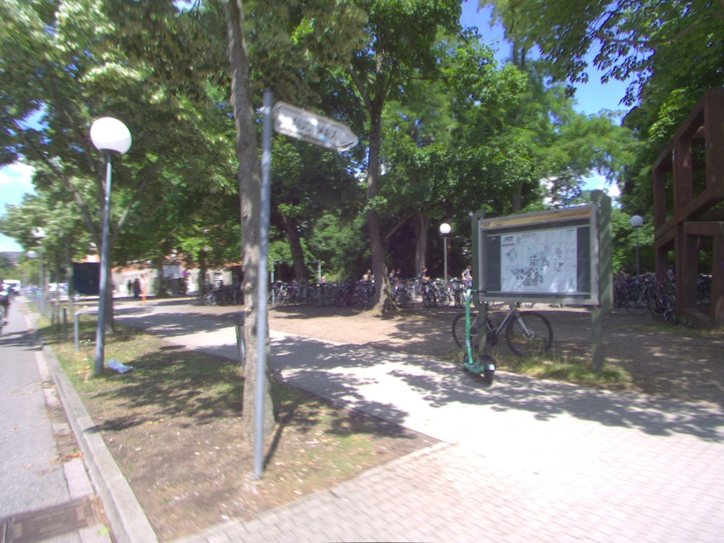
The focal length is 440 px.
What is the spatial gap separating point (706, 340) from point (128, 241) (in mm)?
40825

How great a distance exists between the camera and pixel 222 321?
14786 millimetres

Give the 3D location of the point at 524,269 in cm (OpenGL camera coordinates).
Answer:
(236, 3, -636)

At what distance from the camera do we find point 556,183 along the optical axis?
103 ft

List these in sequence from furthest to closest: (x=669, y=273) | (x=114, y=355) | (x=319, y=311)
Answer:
1. (x=319, y=311)
2. (x=669, y=273)
3. (x=114, y=355)

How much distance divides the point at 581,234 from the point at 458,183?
22.2 feet

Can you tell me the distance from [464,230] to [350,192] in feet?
88.5

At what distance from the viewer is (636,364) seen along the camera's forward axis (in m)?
5.99

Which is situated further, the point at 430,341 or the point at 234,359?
the point at 430,341

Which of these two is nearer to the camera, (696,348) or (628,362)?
(628,362)

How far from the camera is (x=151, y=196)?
14297 millimetres

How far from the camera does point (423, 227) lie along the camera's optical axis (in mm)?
30141

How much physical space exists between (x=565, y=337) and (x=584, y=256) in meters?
4.05

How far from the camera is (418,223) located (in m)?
30.7

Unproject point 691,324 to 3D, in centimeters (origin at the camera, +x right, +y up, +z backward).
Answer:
(734, -112, -963)

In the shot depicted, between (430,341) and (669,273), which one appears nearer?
(430,341)

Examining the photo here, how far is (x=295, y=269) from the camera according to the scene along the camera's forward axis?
4773cm

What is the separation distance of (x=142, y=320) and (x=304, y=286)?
964 cm

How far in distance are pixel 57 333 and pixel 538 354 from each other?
41.9 feet

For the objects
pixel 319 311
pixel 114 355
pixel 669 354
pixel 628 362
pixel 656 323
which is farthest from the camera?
pixel 319 311

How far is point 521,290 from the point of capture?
21.0 ft

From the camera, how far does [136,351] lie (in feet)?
29.7

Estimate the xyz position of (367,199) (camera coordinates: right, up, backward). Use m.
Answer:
(0.18, 2.19, -14.11)
